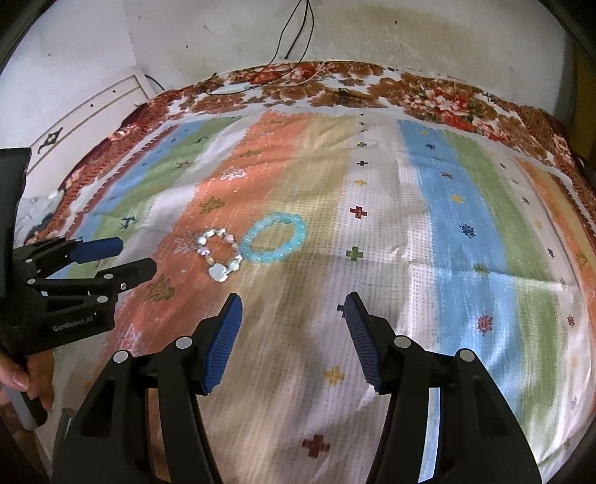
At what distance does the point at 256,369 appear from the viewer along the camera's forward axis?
0.512 ft

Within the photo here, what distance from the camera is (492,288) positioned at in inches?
6.66

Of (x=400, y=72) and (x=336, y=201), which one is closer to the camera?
(x=336, y=201)

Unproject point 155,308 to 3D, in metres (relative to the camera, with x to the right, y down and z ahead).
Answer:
(-0.145, 0.066, 0.194)

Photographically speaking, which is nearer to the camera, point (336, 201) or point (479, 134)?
point (336, 201)

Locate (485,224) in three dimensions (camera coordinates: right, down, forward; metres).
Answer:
(0.244, -0.025, 0.221)

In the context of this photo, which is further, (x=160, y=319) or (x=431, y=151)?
(x=431, y=151)

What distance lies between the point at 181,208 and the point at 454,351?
14.14 inches

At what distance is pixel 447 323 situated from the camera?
0.519ft

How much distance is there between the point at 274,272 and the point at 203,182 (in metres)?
0.206

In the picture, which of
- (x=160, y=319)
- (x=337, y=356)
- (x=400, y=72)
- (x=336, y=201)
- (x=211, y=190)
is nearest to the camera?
(x=337, y=356)

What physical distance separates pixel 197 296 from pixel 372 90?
2.263 feet

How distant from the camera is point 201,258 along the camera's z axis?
0.233 metres

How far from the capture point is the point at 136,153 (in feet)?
1.572

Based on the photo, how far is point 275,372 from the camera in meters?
0.154

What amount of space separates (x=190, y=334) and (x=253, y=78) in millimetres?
871

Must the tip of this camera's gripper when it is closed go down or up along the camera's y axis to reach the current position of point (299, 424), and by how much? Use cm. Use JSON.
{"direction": "down", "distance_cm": 9.2}

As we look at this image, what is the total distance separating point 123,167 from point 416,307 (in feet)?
2.162

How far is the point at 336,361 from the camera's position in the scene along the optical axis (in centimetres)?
15.5

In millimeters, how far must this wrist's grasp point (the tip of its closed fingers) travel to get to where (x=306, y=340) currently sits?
56

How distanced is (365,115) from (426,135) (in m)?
0.148

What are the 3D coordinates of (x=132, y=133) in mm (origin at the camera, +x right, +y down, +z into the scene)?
(-598, -400, 596)

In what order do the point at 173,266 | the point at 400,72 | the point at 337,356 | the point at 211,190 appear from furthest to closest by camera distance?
1. the point at 400,72
2. the point at 211,190
3. the point at 173,266
4. the point at 337,356

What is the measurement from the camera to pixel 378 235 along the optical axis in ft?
0.738

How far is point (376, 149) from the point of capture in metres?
0.340

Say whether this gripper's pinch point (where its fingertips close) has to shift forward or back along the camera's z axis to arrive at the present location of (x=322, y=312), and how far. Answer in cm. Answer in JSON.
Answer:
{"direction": "forward", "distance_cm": 5.3}

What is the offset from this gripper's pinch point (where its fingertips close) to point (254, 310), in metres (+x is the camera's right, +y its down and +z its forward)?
(-0.038, 0.021, 0.061)
